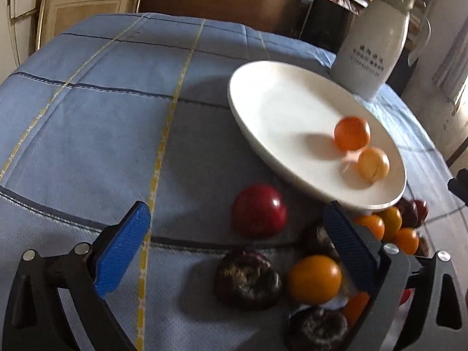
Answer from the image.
If we keep only the pixel columns to the left of the red apple at (257, 210)'s center, is the pale yellow fruit at (373, 165)'s center kept?
Answer:
No.
If this photo were rotated 90 degrees clockwise, would the white thermos jug at (371, 49) end up below or above the red apple at (257, 210)?
Answer:
Below.
Moving sideways, through which edge could the white thermos jug at (371, 49) leave the frame after the shorter trip: right or left?
Answer:
Right.
If the pale yellow fruit at (373, 165) were pushed sideways toward the image's middle, would it go right or left?
Answer:
Left.
Scanning the photo from top to bottom, which of the pale yellow fruit at (373, 165) or the dark wrinkled fruit at (248, 284) would you reach first?
Answer:
The pale yellow fruit.
